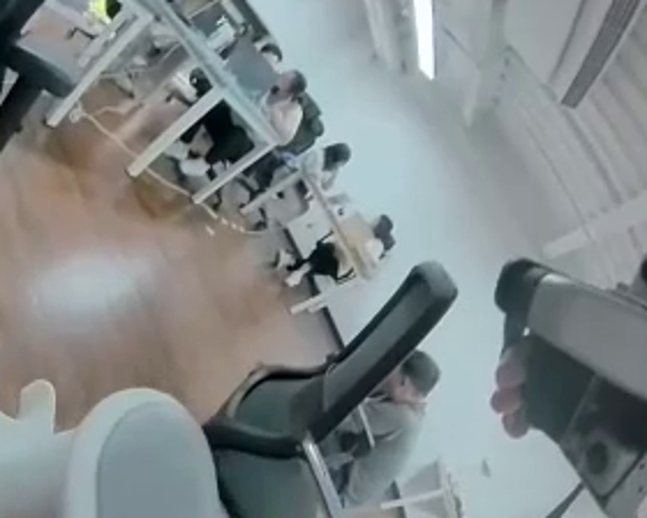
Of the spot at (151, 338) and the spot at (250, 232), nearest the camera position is the spot at (151, 338).
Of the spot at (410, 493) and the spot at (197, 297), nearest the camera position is the spot at (197, 297).
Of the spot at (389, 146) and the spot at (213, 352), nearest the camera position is the spot at (213, 352).
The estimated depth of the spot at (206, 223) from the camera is 2.5 meters.
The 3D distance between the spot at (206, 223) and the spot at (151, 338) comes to 1.4 meters.
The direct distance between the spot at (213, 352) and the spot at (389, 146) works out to 3.6 meters.
